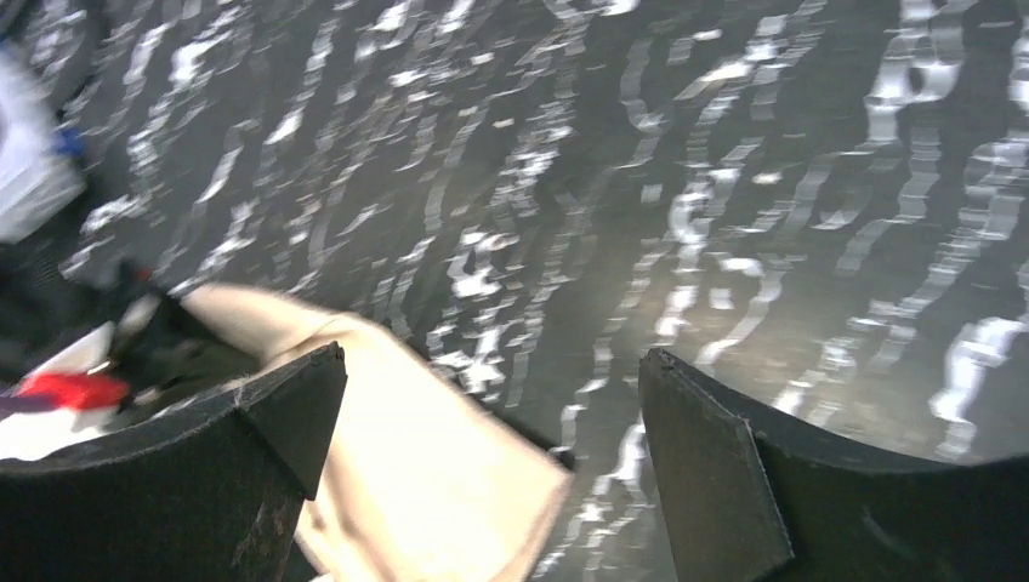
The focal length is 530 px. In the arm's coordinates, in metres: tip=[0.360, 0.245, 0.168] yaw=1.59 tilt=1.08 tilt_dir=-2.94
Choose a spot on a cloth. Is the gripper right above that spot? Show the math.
Cloth: pixel (433, 508)
Going straight down, the gripper lands at: (584, 374)
Gap right in the image: about -0.086 m
Gap up in the image: about -0.074 m
Image right, in the arm's axes = (cos(yaw), sin(yaw)) = (cos(1.59), sin(1.59)) = (-0.019, 1.000)
Image up, in the arm's axes = (-sin(yaw), cos(yaw)) = (-1.000, -0.019)
Move = gap right * image right + gap up * image up = -0.086 * (-0.019, 1.000) + (-0.074) * (-1.000, -0.019) = (0.076, -0.085) m
Target = tip + move = (0.360, 0.245) + (0.076, -0.085) = (0.436, 0.160) m
Length of the move = sqrt(0.076^2 + (-0.085)^2) = 0.114 m
Lined up (within 0.02 m)? 0.114 >= 0.02, so no
